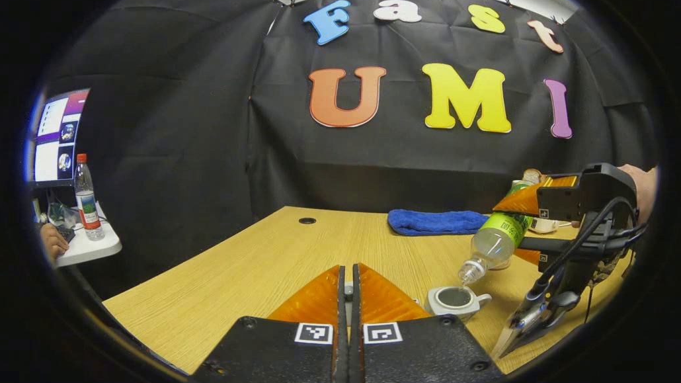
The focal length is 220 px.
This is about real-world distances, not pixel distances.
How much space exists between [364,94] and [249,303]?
0.807m

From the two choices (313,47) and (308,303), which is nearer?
(308,303)

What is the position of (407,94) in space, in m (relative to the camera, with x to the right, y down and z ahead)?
(0.250, -0.408, 0.673)

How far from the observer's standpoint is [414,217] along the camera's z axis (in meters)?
0.609

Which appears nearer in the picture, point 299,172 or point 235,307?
point 235,307

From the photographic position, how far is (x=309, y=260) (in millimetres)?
388

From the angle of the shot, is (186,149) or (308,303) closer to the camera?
(308,303)

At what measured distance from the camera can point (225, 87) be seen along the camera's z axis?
0.669 m

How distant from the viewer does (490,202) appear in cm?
63.0

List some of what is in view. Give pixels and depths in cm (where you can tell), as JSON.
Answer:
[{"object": "side table", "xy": [86, 248]}, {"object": "wooden table", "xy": [254, 268], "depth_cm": 33.5}, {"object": "blue cloth", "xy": [436, 221], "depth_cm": 56.9}, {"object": "white teapot", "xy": [456, 299]}, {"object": "bottle", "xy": [496, 238], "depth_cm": 17.4}, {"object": "monitor", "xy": [56, 135]}]

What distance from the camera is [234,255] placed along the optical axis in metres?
0.367

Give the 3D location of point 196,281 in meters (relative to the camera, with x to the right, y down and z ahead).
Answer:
(-0.234, 0.171, 0.252)

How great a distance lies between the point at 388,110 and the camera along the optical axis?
0.702 meters

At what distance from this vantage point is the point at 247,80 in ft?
2.477

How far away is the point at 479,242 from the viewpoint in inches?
7.41

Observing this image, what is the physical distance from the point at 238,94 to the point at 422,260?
944 mm

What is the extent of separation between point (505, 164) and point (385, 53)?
0.691 m

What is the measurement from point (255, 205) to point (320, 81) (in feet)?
2.201
